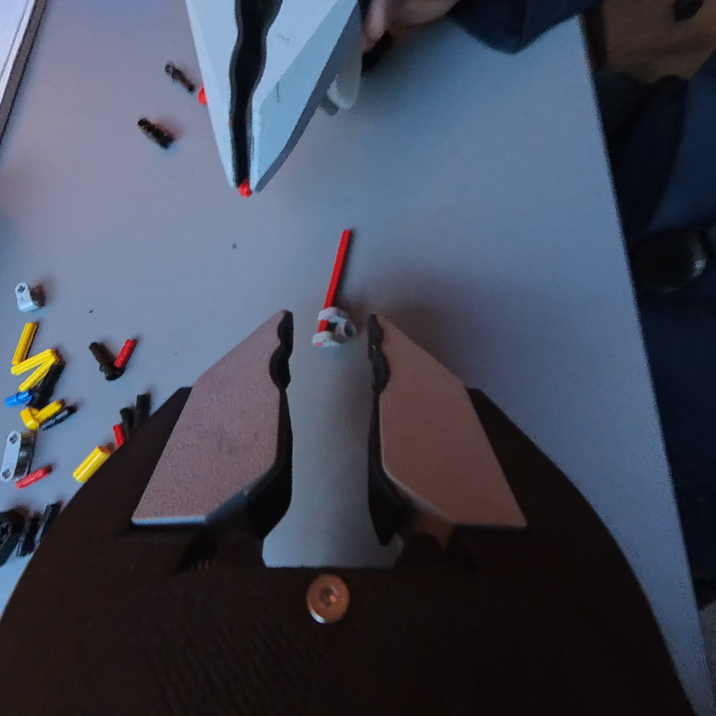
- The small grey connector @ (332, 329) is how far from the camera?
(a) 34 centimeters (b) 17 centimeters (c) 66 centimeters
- b
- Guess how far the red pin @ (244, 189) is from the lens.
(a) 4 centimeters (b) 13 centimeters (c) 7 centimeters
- b
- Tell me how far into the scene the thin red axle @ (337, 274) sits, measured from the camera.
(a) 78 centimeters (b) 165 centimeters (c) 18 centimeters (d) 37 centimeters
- c
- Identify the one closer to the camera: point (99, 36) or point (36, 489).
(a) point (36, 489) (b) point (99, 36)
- a
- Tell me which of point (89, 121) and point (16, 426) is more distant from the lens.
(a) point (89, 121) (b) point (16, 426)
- a
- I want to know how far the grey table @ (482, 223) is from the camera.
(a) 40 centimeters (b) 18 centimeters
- b
